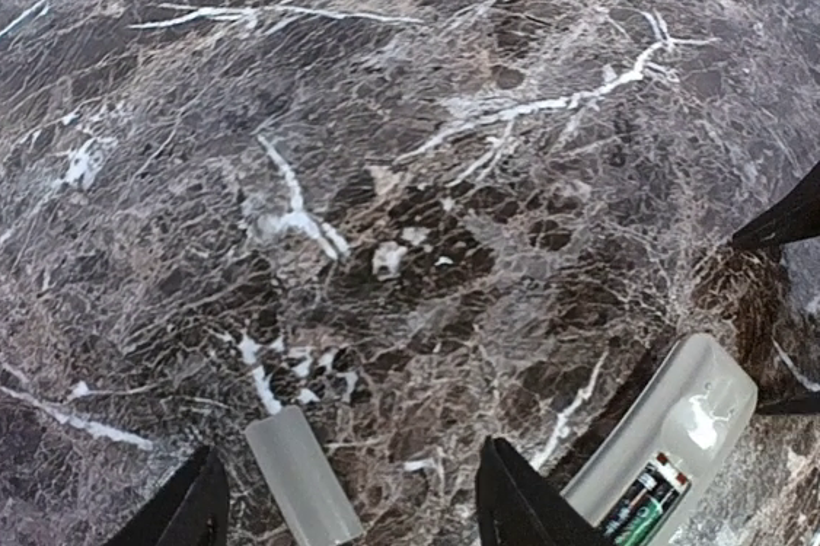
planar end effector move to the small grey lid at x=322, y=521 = 0.01 m left, 0.08 m down
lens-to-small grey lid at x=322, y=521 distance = 0.15 m
